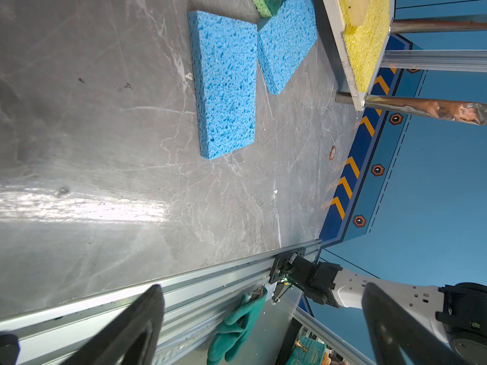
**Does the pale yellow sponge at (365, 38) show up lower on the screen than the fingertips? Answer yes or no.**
no

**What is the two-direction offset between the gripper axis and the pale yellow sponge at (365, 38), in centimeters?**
right: 15.2 centimeters; up: 12.5 centimeters

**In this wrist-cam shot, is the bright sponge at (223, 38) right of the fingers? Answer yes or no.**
no

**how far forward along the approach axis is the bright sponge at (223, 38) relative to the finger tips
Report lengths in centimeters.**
16.2 centimeters

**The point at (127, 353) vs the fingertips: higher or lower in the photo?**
lower

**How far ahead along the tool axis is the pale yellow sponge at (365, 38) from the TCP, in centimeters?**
28.5 centimeters

